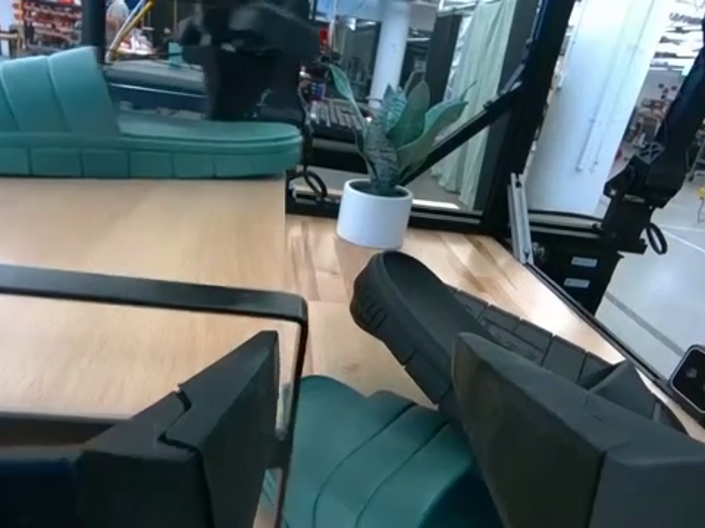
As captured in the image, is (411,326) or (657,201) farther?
(657,201)

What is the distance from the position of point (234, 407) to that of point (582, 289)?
88.5cm

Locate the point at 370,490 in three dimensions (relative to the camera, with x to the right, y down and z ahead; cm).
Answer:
(0.8, 10.4, 21.8)

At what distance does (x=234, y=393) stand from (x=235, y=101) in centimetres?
32.7

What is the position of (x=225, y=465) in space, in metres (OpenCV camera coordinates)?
(-0.018, 0.028, 0.064)

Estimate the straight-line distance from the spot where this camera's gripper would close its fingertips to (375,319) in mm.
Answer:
160

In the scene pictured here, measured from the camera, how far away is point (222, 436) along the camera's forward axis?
6.3 centimetres

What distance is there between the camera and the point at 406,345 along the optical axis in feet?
0.829

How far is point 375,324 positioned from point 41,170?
0.698 feet

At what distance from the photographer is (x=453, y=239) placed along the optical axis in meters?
0.758

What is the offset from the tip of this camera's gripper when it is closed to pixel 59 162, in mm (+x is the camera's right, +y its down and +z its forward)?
(-175, -80, 157)

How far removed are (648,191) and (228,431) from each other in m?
0.893

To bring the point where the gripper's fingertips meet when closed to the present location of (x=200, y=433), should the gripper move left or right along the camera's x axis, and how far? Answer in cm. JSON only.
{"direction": "left", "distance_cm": 2.3}

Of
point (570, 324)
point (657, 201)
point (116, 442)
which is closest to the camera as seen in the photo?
point (116, 442)

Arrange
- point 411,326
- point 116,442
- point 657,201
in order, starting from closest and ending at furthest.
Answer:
point 116,442 → point 411,326 → point 657,201

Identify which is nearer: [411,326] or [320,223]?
[411,326]

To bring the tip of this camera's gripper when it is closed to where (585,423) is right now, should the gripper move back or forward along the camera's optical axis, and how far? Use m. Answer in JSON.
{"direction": "back", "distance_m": 0.044}

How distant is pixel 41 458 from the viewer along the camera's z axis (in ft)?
0.107

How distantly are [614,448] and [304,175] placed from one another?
76.0cm

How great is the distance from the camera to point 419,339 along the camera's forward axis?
0.248m

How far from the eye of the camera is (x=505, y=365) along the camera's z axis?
0.086 m

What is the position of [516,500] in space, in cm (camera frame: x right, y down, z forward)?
(2.7, 3.9, 7.9)

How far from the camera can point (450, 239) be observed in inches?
29.72

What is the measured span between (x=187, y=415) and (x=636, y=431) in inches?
2.36

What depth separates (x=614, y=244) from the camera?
0.826 meters

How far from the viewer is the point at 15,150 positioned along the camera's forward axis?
25.8 cm

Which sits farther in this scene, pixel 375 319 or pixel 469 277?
pixel 469 277
